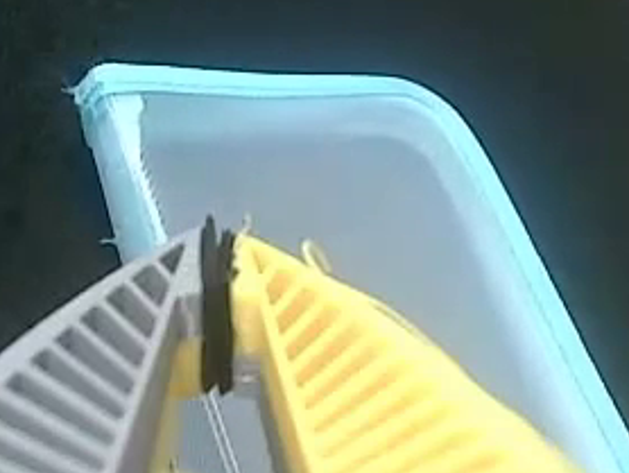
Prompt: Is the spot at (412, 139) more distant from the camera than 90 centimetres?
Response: no

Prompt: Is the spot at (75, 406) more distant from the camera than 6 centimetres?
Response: yes

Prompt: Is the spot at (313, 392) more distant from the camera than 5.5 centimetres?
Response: yes

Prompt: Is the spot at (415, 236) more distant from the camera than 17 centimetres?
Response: yes

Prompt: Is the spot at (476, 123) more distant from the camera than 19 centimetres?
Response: yes

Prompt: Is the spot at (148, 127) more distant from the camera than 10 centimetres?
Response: yes

